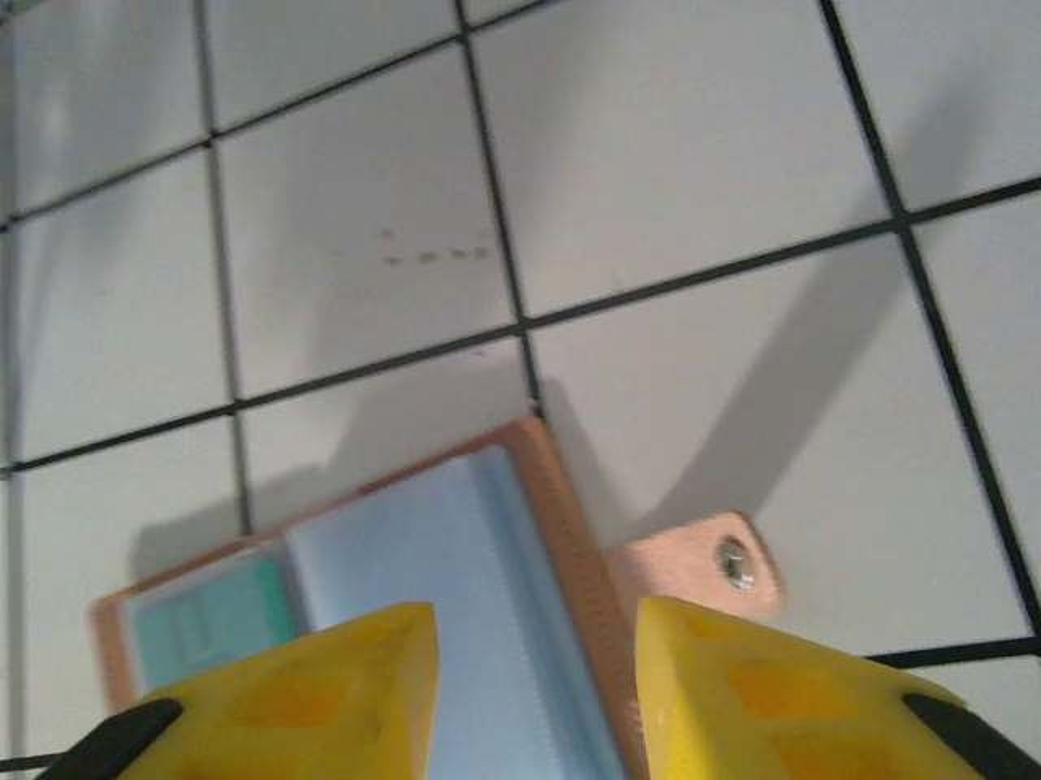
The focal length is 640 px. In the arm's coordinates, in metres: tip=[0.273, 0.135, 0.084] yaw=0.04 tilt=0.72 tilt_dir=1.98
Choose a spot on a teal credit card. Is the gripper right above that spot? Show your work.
Teal credit card: at (230, 616)
Spot straight below the gripper: (622, 587)
Error right in the picture ≈ -0.112 m
Error up in the picture ≈ -0.010 m
Picture right, in the arm's axes = (cos(yaw), sin(yaw)) = (cos(0.04), sin(0.04)) = (0.999, 0.040)
Picture up, in the arm's axes = (-sin(yaw), cos(yaw)) = (-0.040, 0.999)
Move = error right × picture right + error up × picture up = -0.112 × (0.999, 0.040) + (-0.010) × (-0.040, 0.999) = (-0.111, -0.014) m
Goal = tip + move = (0.273, 0.135) + (-0.111, -0.014) = (0.162, 0.121) m
Length of the move = √((-0.111)² + (-0.014)²) = 0.112 m
Lined up (within 0.02 m)? 0.112 ≥ 0.02, so no
